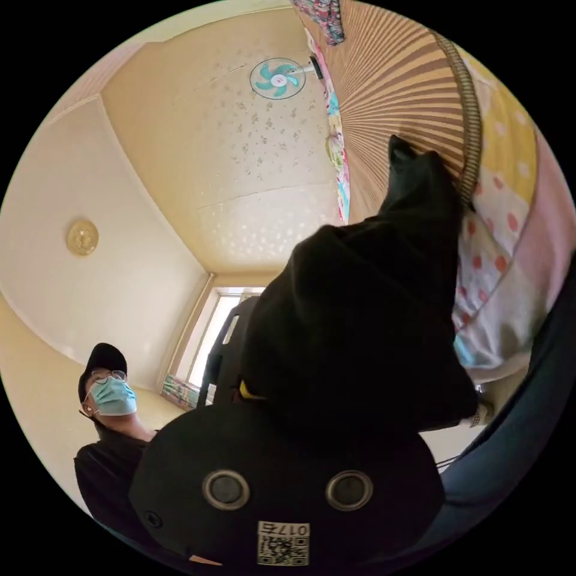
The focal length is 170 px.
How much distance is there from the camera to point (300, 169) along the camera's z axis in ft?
5.11

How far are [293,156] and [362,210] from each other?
139.0 cm

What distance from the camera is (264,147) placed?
1395mm

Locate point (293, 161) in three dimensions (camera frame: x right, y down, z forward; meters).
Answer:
(0.050, -1.451, 1.491)

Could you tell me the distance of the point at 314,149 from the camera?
1338 millimetres

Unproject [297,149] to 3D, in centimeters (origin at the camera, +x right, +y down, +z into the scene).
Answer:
(9.9, -151.6, 137.4)

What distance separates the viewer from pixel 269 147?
4.577 ft

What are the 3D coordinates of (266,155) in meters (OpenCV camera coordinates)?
(-0.245, -1.537, 1.470)

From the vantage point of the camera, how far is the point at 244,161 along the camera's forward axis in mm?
1549

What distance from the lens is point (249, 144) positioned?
1.38m

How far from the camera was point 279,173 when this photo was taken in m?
1.63

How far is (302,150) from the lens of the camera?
4.518 feet

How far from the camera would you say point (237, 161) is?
1.56 metres
